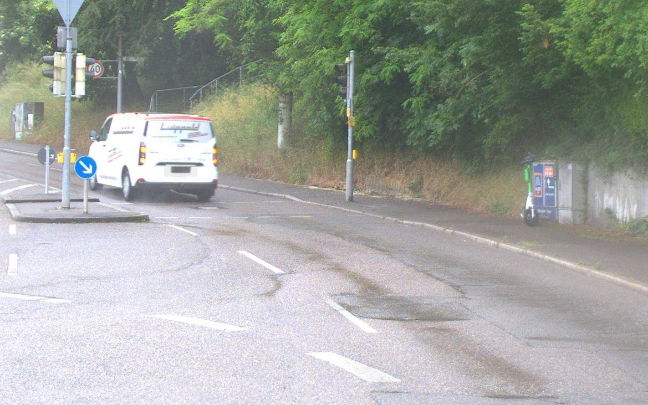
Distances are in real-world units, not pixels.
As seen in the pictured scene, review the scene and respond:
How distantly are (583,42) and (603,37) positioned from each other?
0.66 metres

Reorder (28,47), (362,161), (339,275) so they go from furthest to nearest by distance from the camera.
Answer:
(28,47) → (362,161) → (339,275)

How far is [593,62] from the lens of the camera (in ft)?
75.3

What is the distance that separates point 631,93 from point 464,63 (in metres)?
9.09

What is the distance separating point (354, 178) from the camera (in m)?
38.9

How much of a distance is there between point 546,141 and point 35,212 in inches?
402

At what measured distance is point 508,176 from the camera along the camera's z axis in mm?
32369

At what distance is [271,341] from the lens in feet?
42.4

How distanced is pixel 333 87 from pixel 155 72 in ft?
64.2

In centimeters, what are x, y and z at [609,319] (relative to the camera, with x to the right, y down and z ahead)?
(283, 115, 1542)

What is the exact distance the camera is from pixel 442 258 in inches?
853

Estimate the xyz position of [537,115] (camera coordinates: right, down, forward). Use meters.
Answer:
(3.92, -1.59, 28.67)

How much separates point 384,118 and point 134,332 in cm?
2350

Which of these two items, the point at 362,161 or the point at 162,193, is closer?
the point at 162,193

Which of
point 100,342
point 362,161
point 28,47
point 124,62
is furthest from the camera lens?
point 28,47

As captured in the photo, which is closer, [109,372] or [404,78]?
[109,372]

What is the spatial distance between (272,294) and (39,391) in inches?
266

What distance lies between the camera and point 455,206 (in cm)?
3232

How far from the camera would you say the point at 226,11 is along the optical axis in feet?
138

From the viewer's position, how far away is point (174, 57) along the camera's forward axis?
181ft

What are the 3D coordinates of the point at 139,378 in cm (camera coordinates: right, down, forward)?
(-131, 124, 1108)

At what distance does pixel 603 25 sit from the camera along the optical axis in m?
22.8

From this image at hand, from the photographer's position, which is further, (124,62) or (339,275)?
(124,62)
